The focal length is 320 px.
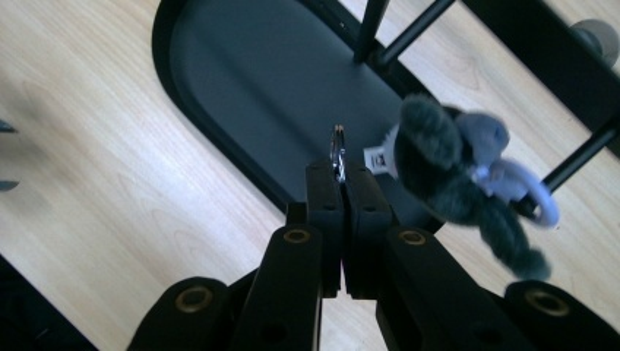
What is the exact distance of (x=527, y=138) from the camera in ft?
0.92

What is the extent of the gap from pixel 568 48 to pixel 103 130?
0.34 meters

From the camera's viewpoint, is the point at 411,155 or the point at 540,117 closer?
the point at 411,155

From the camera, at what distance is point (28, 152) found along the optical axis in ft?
0.99

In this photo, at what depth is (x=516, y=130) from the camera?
11.08 inches

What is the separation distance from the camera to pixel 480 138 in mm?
138

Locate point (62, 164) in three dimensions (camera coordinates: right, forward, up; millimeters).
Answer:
(-235, 300, 10)

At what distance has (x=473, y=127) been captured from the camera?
0.462 ft

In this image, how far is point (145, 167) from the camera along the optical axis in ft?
0.97

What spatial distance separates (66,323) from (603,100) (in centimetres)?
50.4

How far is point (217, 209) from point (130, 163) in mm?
93

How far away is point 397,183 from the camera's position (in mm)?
284

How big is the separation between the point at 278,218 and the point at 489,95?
0.717 feet

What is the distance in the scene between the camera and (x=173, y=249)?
298 millimetres

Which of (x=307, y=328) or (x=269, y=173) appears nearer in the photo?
(x=307, y=328)

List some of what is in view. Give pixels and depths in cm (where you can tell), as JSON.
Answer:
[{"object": "thin metal ring", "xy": [337, 146]}, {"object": "crossbar", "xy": [540, 50], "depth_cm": 10.1}, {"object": "small grey plush keychain", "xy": [452, 176], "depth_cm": 14.7}]

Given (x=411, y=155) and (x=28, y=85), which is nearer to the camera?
(x=411, y=155)

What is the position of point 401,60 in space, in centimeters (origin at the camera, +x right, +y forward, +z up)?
(8.2, 28.3, 10.2)
